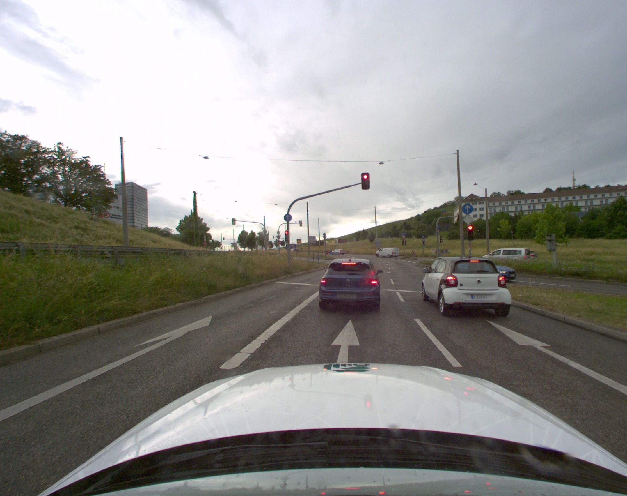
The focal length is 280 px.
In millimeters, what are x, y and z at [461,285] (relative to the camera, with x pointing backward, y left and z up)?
(-6571, -3663, -907)

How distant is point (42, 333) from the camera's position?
5.44 metres

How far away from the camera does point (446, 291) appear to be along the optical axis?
22.1ft

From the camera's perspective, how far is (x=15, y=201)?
30977mm

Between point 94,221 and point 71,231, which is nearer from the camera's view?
point 71,231

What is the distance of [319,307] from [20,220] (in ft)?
99.2

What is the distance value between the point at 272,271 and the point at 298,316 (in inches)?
423

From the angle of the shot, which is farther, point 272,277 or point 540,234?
point 540,234

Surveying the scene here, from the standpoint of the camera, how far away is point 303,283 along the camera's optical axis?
15.3 meters

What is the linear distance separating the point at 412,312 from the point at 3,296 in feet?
27.2

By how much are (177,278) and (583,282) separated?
69.0 feet

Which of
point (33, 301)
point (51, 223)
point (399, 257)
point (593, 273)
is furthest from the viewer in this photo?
point (399, 257)

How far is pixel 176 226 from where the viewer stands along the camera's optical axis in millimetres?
76411

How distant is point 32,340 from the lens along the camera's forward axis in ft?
17.3

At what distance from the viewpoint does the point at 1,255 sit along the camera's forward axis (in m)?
6.83

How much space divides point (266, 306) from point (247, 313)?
1024 millimetres

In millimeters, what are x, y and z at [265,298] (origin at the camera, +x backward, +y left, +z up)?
(-10127, 1635, -1770)

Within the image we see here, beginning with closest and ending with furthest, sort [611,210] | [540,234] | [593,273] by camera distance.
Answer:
1. [593,273]
2. [540,234]
3. [611,210]

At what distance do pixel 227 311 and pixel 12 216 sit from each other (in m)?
29.0

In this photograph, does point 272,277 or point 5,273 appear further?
point 272,277

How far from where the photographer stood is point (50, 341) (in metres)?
5.22

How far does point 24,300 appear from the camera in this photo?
5469mm

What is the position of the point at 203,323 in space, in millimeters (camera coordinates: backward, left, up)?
(-6652, 2450, -1689)
